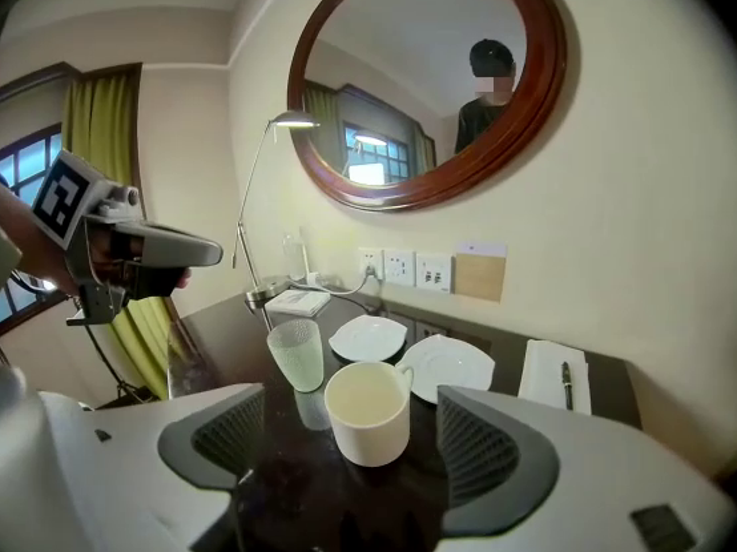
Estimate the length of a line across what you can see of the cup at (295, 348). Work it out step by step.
Actual size ≈ 11.1 cm
Opposite edges: (291, 321), (302, 391)
Size in the image = √((302 − 291)² + (391 − 321)²) = 71 px
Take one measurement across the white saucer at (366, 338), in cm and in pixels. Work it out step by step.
Actual size ≈ 14.9 cm
Opposite edges: (330, 338), (405, 338)
Size in the image = 405 − 330 = 75 px
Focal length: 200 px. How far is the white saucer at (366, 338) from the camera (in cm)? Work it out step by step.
Distance = focal length × actual size ÷ size in the image = 200 × 14.9 ÷ 75 = 39.7 cm
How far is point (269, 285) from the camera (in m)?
0.726
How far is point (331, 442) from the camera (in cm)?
21.1
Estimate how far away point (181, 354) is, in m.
0.403
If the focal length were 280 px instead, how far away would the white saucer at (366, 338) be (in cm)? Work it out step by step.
Distance = focal length × actual size ÷ size in the image = 280 × 14.9 ÷ 75 = 55.6 cm
